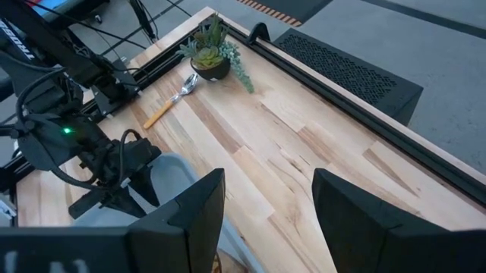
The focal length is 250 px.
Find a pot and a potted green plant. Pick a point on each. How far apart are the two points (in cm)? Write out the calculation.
Pot: at (213, 74), depth ≈ 61.8 cm
Potted green plant: at (213, 54), depth ≈ 59.4 cm
Difference in the image plane ≈ 4.4 cm
Depth difference = 61.8 − 59.4 = 2.4 cm
Total distance = √(difference in the image plane² + depth difference²) = √(4.4² + 2.4²) = 5.0 cm
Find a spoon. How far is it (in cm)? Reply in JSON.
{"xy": [190, 83], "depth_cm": 65.9}
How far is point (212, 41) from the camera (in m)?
0.60
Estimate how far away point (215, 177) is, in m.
0.09
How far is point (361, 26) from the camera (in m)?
1.80
